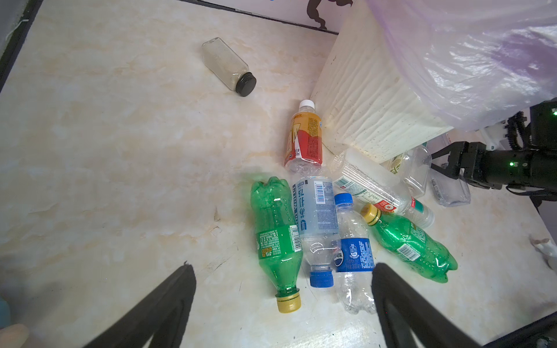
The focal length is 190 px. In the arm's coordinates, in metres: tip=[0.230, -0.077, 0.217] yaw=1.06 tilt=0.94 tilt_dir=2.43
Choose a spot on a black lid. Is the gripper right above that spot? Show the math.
Black lid: at (246, 85)
Going straight down, the gripper lands at: (243, 271)
Offset right in the picture ≈ -0.019 m
Offset up in the picture ≈ 0.287 m
Picture right, in the arm's axes = (cos(yaw), sin(yaw)) = (cos(1.06), sin(1.06)) = (0.489, 0.872)
Picture up, in the arm's axes = (-sin(yaw), cos(yaw)) = (-0.872, 0.489)
Move = offset right × picture right + offset up × picture up = -0.019 × (0.489, 0.872) + 0.287 × (-0.872, 0.489) = (-0.260, 0.124) m
New position = tip + move = (0.230, -0.077) + (-0.260, 0.124) = (-0.030, 0.047) m
Length of the move = √((-0.260)² + 0.124²) = 0.288 m
Lined up (within 0.02 m)? 0.288 ≥ 0.02, so no
